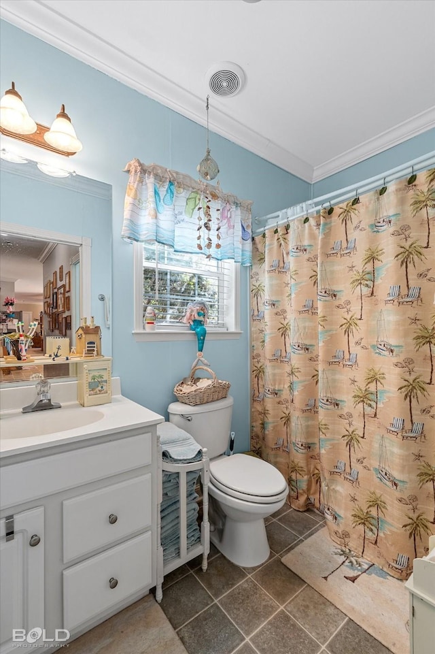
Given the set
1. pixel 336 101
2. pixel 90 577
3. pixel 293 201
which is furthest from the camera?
pixel 293 201

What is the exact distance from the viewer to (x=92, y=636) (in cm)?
114

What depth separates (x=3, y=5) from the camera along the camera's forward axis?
1.28 metres

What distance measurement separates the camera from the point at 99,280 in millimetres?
1557

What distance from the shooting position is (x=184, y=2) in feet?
4.27

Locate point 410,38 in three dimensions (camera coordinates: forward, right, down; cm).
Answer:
(147, 96, -143)

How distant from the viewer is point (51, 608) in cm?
101

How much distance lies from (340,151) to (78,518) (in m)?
2.88

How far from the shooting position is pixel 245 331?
2281mm

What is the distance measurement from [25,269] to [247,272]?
4.77 feet

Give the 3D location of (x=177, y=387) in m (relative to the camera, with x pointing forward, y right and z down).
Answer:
(1.81, -0.25, 0.37)

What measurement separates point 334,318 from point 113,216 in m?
1.37

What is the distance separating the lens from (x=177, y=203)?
1803 mm

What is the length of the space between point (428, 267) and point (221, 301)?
1281mm

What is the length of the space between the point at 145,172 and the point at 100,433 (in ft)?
4.53

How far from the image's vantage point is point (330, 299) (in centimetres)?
174

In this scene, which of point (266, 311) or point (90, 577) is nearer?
point (90, 577)

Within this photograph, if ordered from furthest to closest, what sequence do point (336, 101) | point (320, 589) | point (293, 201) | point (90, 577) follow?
point (293, 201) → point (336, 101) → point (320, 589) → point (90, 577)

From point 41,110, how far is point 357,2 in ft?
4.95

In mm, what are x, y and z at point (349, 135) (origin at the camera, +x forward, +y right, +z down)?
(2178, 970, -1413)

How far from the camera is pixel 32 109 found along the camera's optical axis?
1377 millimetres

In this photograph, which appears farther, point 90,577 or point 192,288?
point 192,288
